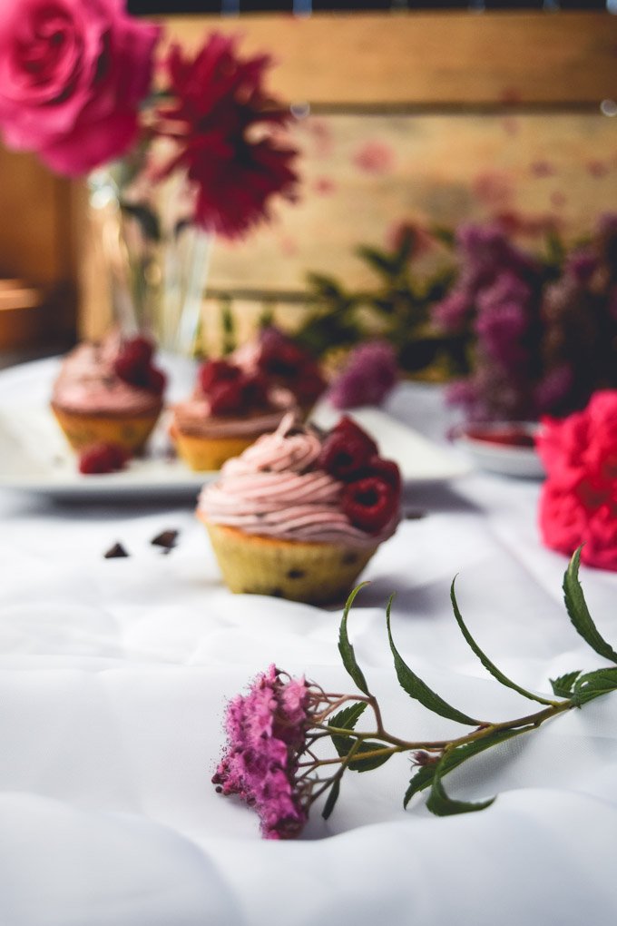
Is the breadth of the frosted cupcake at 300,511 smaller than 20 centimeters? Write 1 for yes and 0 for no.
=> 1
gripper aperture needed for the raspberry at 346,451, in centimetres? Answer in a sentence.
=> The real-world width of the raspberry at 346,451 is close to 2.0 centimeters.
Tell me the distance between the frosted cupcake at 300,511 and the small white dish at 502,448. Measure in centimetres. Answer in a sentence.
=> Taking depth into account, the frosted cupcake at 300,511 and the small white dish at 502,448 are 21.0 centimeters apart.
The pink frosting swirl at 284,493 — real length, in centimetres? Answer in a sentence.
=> The estimated length of the pink frosting swirl at 284,493 is 6.5 centimeters.
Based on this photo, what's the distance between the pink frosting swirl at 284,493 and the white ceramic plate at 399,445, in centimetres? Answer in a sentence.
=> The distance from the pink frosting swirl at 284,493 to the white ceramic plate at 399,445 is 20.2 centimeters.
